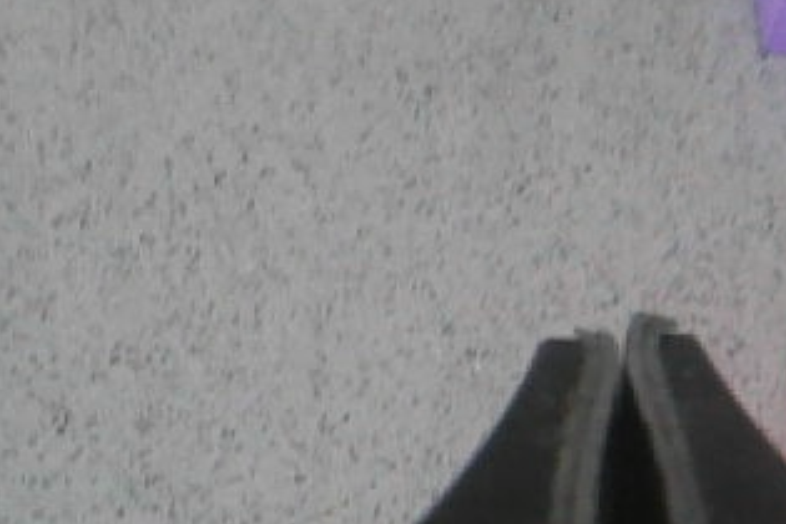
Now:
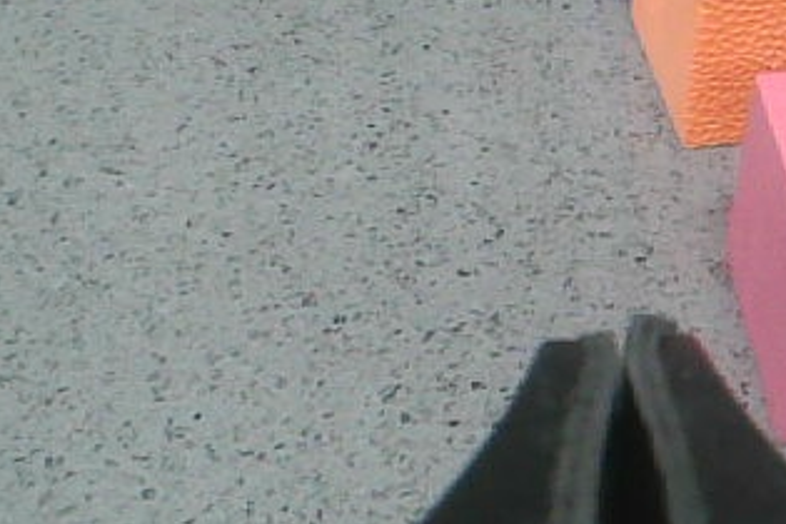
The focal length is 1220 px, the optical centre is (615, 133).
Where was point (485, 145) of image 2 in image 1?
[616, 209]
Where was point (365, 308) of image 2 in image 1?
[492, 347]
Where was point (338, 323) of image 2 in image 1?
[468, 356]
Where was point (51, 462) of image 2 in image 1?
[226, 435]
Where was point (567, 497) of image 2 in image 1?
on the gripper
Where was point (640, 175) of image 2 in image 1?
[745, 269]
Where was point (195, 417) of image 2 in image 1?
[344, 419]
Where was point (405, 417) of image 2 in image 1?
hidden
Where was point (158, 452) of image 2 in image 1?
[311, 444]
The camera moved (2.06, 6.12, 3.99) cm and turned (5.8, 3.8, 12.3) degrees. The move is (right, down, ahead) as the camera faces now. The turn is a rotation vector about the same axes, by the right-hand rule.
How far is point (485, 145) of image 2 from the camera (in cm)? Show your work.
Same point in image 1: (616, 209)
Lens distortion: small
With the camera's turn undone = (616, 209) rotated by (-5.8, -3.8, -12.3) degrees = (565, 340)
Disparity in y = 340 − 145 = 195 px
Pixels from centre = 340 − 133 = 207 px
Depth = (focal length × move down − pixels from centre × move ahead) ÷ disparity = (1220 × 6.12 − 207 × 3.99) ÷ 195 = (7466.4 − 825.93) ÷ 195 = 6640.47 ÷ 195 = 34.1 cm
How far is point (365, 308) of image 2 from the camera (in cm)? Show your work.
Same point in image 1: (492, 347)
Lens distortion: small
With the camera's turn undone = (492, 347) rotated by (-5.8, -3.8, -12.3) degrees = (470, 509)
Disparity in y = 509 − 308 = 201 px
Pixels from centre = 509 − 133 = 376 px
Depth = (focal length × move down − pixels from centre × move ahead) ÷ disparity = (1220 × 6.12 − 376 × 3.99) ÷ 201 = (7466.4 − 1500.24) ÷ 201 = 5966.16 ÷ 201 = 29.7 cm
